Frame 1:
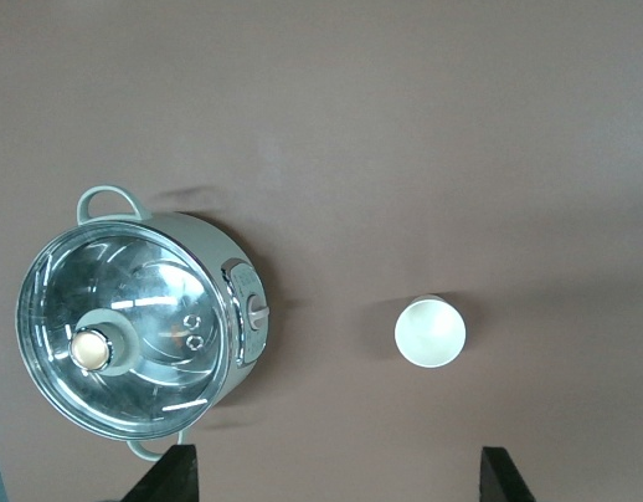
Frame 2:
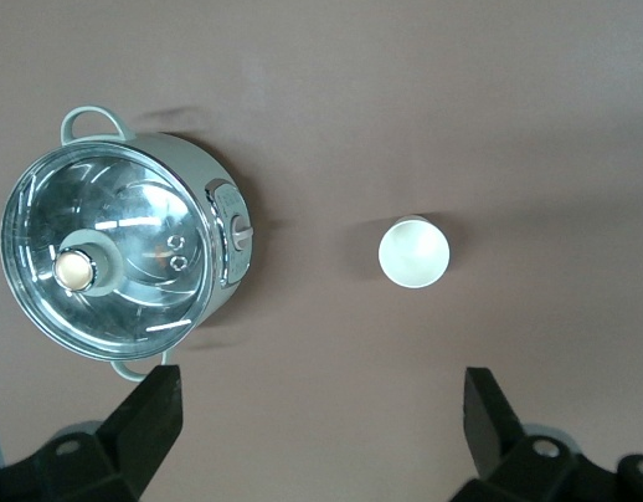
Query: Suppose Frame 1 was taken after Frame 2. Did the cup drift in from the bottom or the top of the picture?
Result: the top
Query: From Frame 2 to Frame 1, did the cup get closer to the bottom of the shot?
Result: yes
